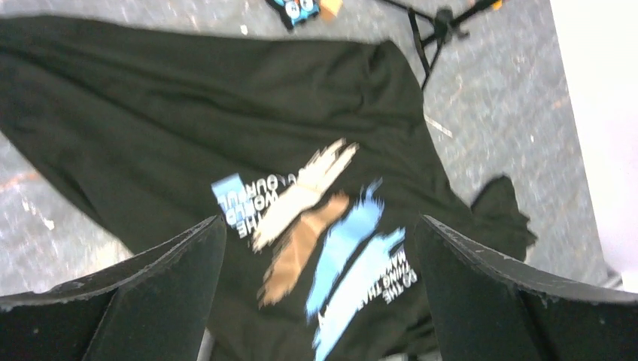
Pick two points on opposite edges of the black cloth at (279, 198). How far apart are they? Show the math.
Physical size ≈ 65.6 cm
Opposite edges: (50, 181), (526, 217)
Size in the image = √((526 - 50)² + (217 - 181)²) = 477 px
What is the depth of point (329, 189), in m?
0.42
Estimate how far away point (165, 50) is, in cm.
33.6
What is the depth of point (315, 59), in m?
0.41
